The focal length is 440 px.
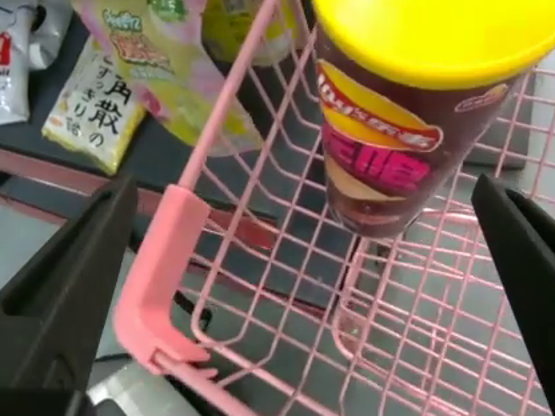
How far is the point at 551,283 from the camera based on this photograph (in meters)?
0.088

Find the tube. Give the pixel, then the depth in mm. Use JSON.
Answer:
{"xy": [432, 98], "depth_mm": 111}

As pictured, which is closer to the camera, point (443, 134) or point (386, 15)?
point (386, 15)

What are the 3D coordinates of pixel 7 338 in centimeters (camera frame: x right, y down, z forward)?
(-4.3, 2.1, 6.8)

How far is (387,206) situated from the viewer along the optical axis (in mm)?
215

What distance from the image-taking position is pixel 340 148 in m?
0.179

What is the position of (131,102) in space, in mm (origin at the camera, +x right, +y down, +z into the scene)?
(-170, -123, 497)

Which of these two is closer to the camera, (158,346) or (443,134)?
(443,134)

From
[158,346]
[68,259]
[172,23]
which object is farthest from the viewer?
[172,23]

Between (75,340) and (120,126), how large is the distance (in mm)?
454

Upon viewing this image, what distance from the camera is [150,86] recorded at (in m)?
0.406

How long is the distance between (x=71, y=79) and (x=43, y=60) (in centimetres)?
7.6

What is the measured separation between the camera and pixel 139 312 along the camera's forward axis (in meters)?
0.192

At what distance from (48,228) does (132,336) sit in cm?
109.6

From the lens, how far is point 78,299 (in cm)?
8.2

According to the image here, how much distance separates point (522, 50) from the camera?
0.097 meters

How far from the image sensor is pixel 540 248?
0.093 m
